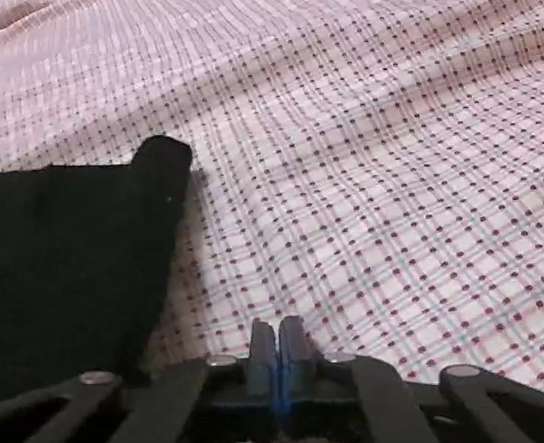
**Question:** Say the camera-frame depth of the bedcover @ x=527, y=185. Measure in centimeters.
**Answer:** 16.7 cm

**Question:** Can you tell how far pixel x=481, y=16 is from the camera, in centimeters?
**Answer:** 25.0 cm

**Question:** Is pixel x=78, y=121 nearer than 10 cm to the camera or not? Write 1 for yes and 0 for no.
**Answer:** 0

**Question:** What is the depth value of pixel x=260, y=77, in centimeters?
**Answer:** 27.9 cm

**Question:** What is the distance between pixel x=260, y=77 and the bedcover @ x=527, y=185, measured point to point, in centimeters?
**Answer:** 15.5 cm

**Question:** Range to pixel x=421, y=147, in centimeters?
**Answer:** 20.2 cm

